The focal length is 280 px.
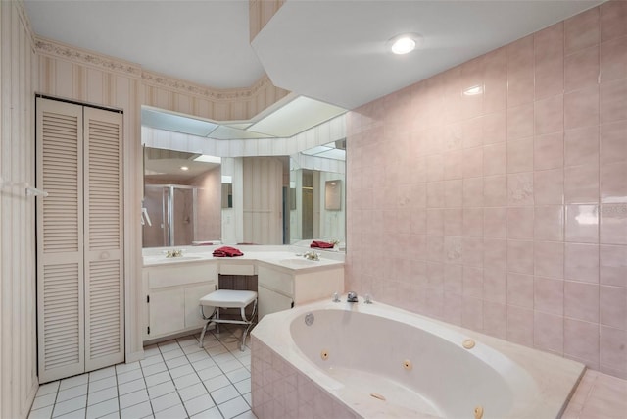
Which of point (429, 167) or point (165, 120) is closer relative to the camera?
point (429, 167)

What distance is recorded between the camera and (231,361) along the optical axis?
2326 mm

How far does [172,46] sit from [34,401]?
8.68 feet

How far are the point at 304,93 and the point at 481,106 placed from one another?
1180 mm

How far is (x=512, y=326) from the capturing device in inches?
60.4

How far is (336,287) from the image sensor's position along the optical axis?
97.8 inches

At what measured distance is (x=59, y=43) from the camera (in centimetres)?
209

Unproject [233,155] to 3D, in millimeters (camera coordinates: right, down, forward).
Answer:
(-939, -633, 3328)

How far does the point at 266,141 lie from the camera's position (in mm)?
3342

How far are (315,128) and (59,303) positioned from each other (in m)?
2.60

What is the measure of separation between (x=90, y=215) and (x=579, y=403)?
307 cm

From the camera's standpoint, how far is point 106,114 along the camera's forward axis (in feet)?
7.48

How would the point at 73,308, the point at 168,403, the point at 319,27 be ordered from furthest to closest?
the point at 73,308, the point at 168,403, the point at 319,27

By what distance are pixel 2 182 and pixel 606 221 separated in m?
2.64

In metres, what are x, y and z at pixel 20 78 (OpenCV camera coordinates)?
(-1.67, -0.74, 1.61)

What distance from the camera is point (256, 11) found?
1473 millimetres

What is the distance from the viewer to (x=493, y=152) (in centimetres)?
159

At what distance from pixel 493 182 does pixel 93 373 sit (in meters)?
3.11

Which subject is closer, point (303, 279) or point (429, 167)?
point (429, 167)

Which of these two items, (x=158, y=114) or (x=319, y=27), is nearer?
(x=319, y=27)

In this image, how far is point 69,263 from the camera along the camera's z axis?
2.12m

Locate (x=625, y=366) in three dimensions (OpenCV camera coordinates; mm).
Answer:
(1319, 663, 1197)

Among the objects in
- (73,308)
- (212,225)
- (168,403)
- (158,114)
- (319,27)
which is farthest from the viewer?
(212,225)
